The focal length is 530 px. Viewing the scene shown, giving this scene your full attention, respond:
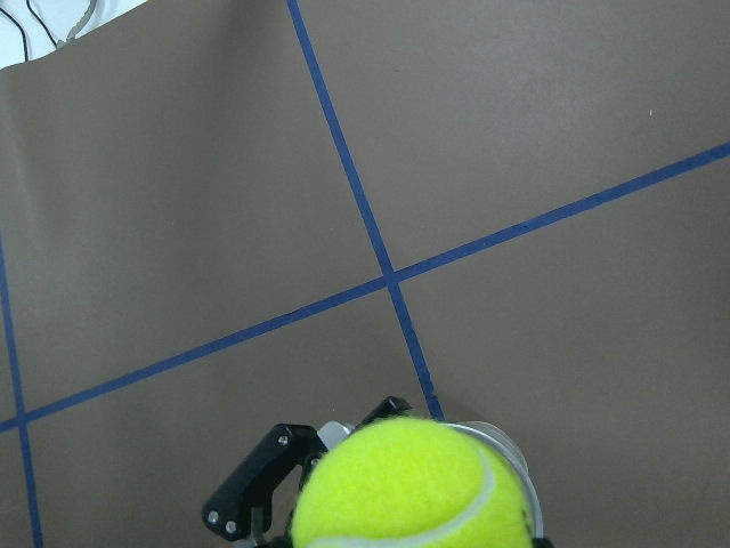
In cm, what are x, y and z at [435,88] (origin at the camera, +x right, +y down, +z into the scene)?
(6.4, -16.8, 48.3)

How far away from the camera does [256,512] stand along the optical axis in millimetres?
266

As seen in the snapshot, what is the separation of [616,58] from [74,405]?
1.947 feet

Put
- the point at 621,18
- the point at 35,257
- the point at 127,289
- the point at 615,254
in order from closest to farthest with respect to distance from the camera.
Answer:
the point at 615,254
the point at 621,18
the point at 127,289
the point at 35,257

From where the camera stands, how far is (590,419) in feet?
1.309

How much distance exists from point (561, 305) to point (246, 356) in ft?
0.906

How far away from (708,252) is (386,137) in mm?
280

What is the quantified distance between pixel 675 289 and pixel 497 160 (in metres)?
0.173

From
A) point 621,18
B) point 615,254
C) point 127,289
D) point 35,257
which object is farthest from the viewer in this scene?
point 35,257

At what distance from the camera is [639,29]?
44.6 centimetres

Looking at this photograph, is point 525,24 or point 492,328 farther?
point 525,24

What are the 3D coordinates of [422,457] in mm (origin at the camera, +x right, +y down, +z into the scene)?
(18, 59, 167)

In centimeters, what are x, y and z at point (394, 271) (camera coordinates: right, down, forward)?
(2.5, -0.1, 46.0)

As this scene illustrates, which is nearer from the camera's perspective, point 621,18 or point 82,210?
point 621,18

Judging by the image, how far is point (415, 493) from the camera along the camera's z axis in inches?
6.34

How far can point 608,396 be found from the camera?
399 mm

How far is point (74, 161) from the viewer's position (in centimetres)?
57.4

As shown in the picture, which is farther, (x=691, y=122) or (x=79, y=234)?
(x=79, y=234)

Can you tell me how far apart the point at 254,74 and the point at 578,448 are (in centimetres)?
45.3

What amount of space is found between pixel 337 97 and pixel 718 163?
0.329 m

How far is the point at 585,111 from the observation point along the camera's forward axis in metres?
0.444

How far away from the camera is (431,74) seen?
0.486 metres

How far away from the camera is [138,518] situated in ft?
1.568
